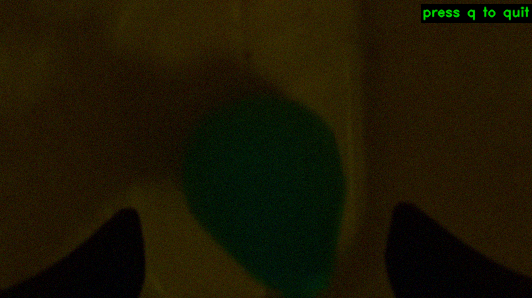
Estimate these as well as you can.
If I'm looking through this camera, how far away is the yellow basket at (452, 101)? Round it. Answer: around 17 cm
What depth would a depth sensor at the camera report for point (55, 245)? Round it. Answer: around 15 cm
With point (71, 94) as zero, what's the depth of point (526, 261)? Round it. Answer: around -2 cm
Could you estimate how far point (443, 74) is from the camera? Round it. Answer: around 18 cm
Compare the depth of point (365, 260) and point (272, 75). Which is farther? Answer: point (365, 260)
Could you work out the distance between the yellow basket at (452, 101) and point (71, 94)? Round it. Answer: around 15 cm
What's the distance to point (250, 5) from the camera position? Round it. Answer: around 20 cm
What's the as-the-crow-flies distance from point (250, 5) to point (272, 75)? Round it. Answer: around 3 cm
